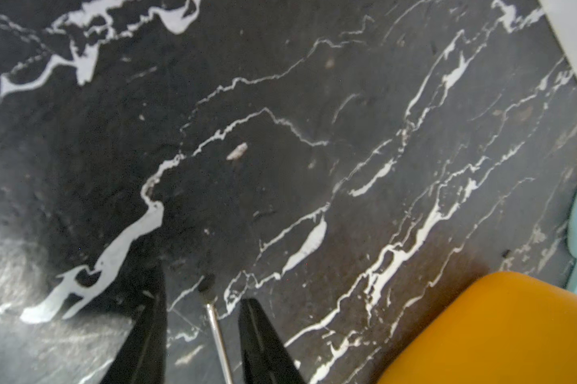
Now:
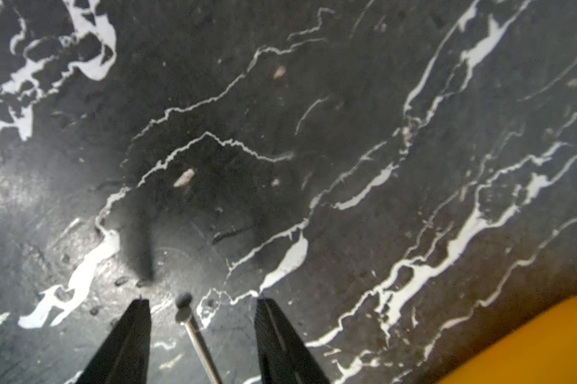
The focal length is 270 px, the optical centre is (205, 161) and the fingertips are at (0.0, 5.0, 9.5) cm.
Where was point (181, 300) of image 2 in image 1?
[210, 284]
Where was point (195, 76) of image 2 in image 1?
[265, 51]
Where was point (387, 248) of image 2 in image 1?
[379, 233]
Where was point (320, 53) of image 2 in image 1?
[360, 54]
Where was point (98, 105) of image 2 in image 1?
[170, 60]
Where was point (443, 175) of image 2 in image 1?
[421, 173]
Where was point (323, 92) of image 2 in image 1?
[357, 88]
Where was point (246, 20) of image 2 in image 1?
[313, 10]
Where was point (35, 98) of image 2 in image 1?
[105, 37]
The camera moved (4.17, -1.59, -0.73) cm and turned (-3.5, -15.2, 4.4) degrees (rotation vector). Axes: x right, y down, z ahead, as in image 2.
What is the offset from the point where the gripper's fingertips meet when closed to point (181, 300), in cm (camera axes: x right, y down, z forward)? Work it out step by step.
In image 1: (210, 284)
Lens distortion: small
Corrected for the turn = (210, 284) rotated by (3.5, 15.2, -4.4) degrees = (292, 266)
Parallax in x = 292 - 181 = 111 px
Pixels from centre = 292 - 205 = 87 px
Depth = (focal length · move right - pixels from centre · move ahead) / parallax = (270 · 4.17 - 87 · (-0.73)) / 111 = (1125.9 - (-63.51)) / 111 = 1189.41 / 111 = 10.7 cm
Right of the camera ≈ -1.0 cm
Down from the camera ≈ 5.2 cm
From the fingertips = (right, down, depth) - fingertips = (-1.0, 5.2, 10.7) - (0.0, 5.0, 9.5) = (-1.0, 0.2, 1.2) cm
Is that point where the fingertips would close? maybe
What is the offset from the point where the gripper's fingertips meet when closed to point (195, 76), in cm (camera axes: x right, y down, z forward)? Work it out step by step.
In image 1: (265, 51)
Lens distortion: small
Corrected for the turn = (265, 51) rotated by (3.5, 15.2, -4.4) degrees = (339, 11)
Parallax in x = 339 - 195 = 144 px
Pixels from centre = 339 - 205 = 134 px
Depth = (focal length · move right - pixels from centre · move ahead) / parallax = (270 · 4.17 - 134 · (-0.73)) / 144 = (1125.9 - (-97.82)) / 144 = 1223.72 / 144 = 8.5 cm
Right of the camera ≈ -0.3 cm
Down from the camera ≈ -2.5 cm
From the fingertips = (right, down, depth) - fingertips = (-0.3, -2.5, 8.5) - (0.0, 5.0, 9.5) = (-0.3, -7.5, -1.0) cm
Is that point where the fingertips would close? no
